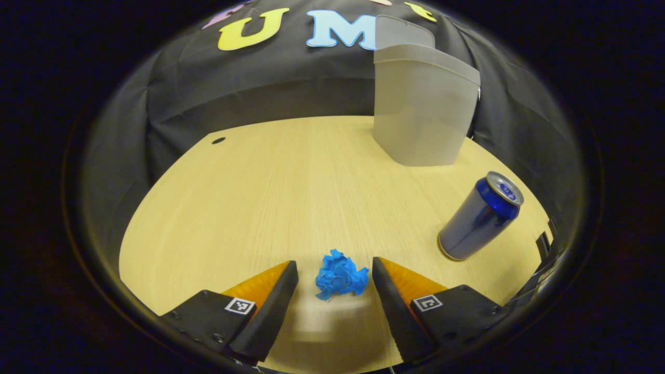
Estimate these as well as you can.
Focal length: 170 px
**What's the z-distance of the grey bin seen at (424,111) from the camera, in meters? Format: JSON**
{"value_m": 0.262}

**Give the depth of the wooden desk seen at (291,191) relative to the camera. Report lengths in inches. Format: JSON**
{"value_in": 11.7}

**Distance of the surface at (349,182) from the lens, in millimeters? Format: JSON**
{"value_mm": 316}

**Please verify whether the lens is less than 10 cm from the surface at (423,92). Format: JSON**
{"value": false}

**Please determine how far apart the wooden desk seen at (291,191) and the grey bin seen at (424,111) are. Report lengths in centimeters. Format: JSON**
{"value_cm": 32.1}

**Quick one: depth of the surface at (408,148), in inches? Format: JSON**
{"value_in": 13.1}

